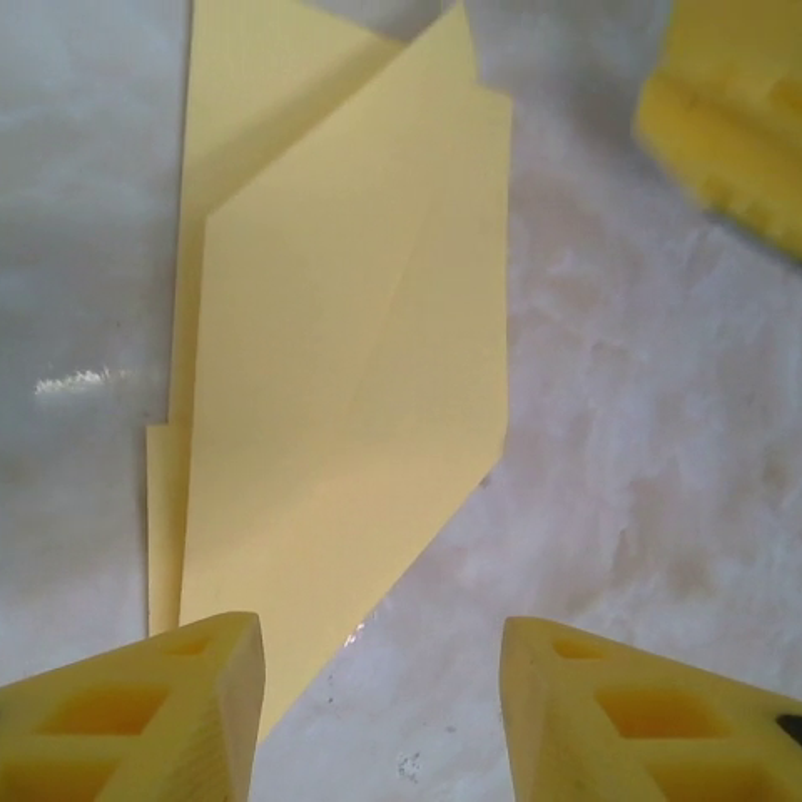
(1) how far till the fingertips are even with the yellow paper @ 350,413
I need it in m.
Solution: To be level with the yellow paper @ 350,413, the gripper must still advance 0.075 m.
